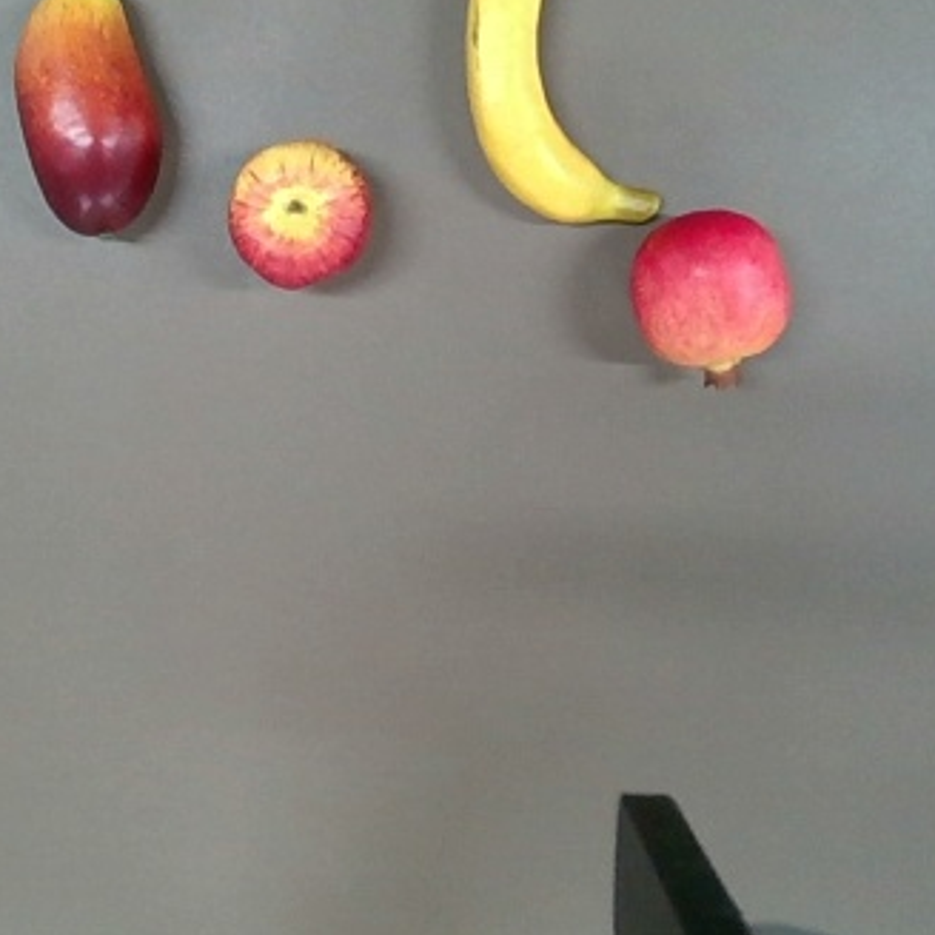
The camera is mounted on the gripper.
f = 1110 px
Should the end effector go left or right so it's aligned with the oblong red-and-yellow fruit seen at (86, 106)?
left
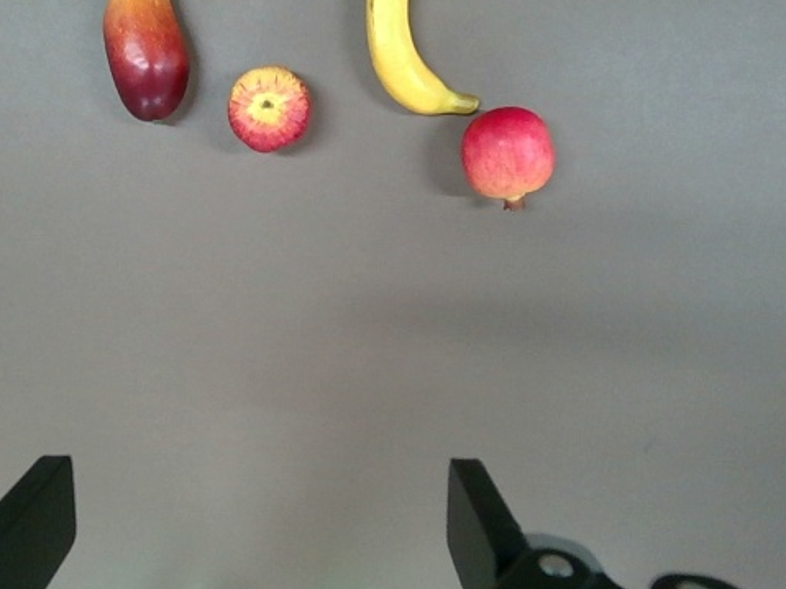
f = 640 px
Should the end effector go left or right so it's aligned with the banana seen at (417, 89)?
right
